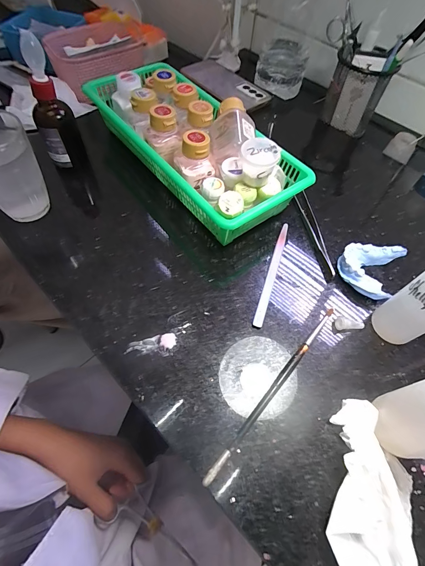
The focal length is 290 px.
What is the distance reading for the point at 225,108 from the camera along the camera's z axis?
0.329 metres

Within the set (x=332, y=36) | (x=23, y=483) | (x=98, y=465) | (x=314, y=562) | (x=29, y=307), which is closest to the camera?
(x=314, y=562)

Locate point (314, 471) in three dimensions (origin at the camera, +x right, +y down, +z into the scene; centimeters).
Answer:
(7.8, 14.3, 22.4)

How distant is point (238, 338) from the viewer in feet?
0.905

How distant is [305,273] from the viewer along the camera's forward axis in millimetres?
320

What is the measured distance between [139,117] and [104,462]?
1.364 feet

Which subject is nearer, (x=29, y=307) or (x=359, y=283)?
(x=359, y=283)

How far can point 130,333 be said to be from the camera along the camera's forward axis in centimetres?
27.1

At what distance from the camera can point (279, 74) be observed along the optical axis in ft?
1.676

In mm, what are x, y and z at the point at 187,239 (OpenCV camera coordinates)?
(-29, -50, 336)

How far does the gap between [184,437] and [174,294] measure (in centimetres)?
12.9

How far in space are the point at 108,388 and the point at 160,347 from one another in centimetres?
27.1

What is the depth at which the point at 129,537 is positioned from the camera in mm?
328

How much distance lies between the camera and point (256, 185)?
0.304 meters

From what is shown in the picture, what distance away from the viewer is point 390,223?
36.3cm

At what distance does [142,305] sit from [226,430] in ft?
0.441

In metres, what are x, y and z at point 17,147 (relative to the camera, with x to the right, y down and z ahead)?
(-0.174, -0.121, 0.262)

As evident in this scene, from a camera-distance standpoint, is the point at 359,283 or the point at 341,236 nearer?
the point at 359,283

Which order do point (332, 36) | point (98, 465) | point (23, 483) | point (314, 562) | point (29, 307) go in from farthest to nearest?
point (29, 307), point (332, 36), point (98, 465), point (23, 483), point (314, 562)

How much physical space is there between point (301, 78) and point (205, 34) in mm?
297

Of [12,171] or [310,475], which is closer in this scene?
[310,475]

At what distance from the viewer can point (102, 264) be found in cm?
30.9

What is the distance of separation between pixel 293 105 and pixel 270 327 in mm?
473
